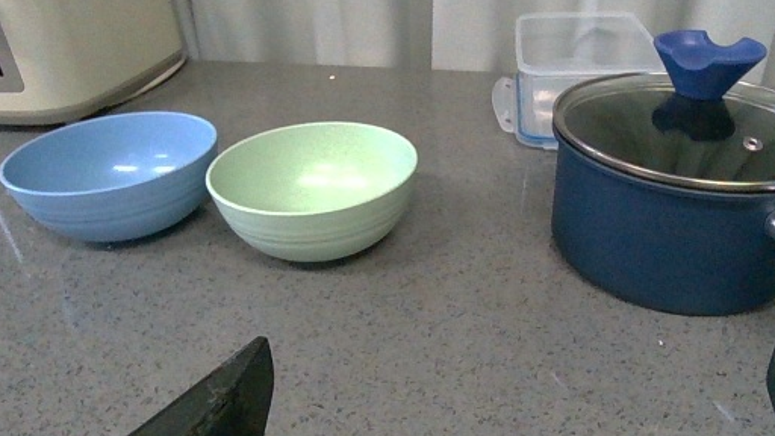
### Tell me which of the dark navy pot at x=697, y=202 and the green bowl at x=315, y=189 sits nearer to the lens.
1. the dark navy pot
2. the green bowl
1.

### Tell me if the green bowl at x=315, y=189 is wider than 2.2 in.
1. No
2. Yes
2.

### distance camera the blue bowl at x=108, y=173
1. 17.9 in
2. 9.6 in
1.

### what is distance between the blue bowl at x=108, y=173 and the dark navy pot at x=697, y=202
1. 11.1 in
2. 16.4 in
2.

